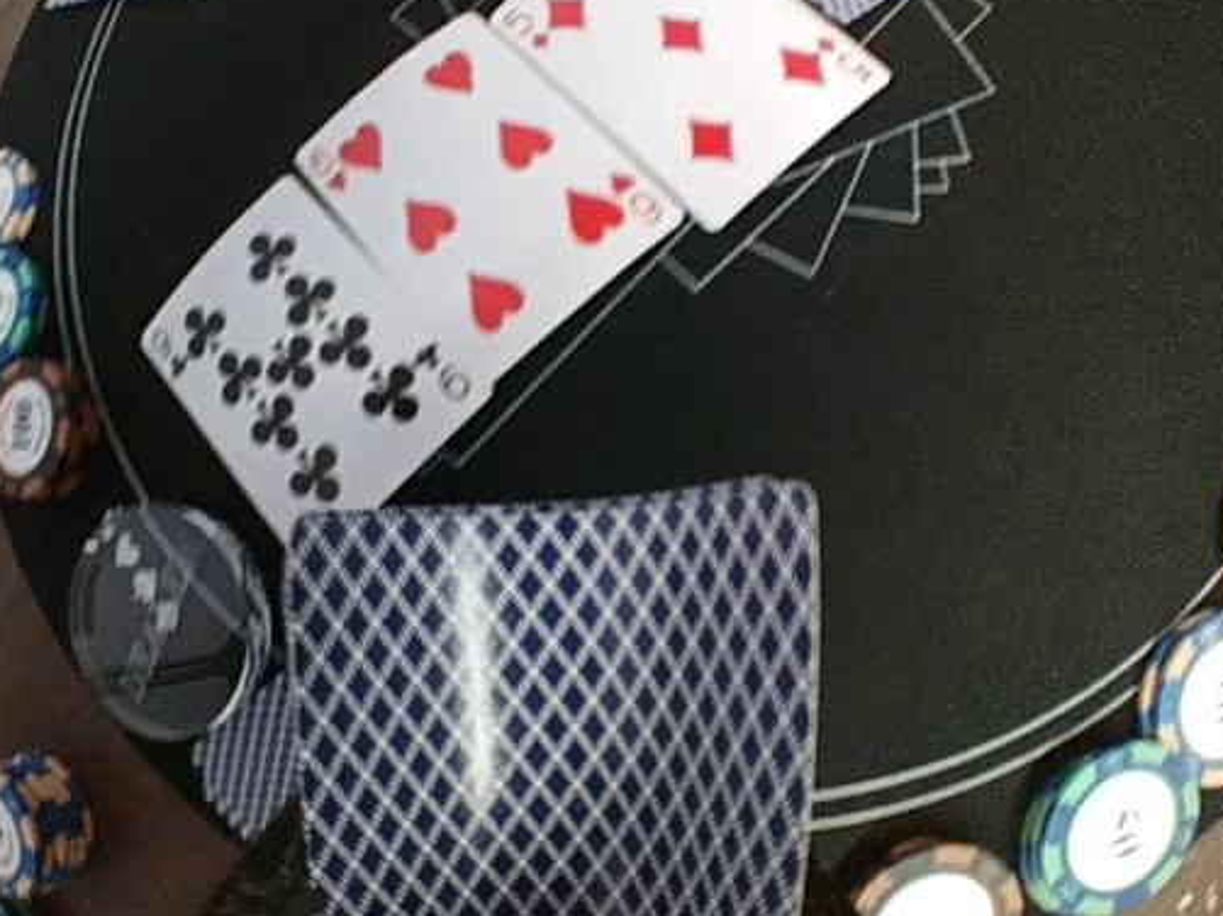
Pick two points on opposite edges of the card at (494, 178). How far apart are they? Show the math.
Physical size: about 5.9 cm
Edges: (388, 269), (576, 110)
Apparent size = sqrt((576 - 388)^2 + (269 - 110)^2) = 246 px
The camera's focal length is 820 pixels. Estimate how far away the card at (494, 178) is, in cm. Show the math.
Distance from the camera = focal length * physical size / apparent size = 820 * 5.9 / 246 = 19.7 cm
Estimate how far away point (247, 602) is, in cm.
18.4
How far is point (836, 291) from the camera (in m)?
0.169
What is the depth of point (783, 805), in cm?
6.1
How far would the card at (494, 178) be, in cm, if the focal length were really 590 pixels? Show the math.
Distance from the camera = focal length * physical size / apparent size = 590 * 5.9 / 246 = 14.2 cm
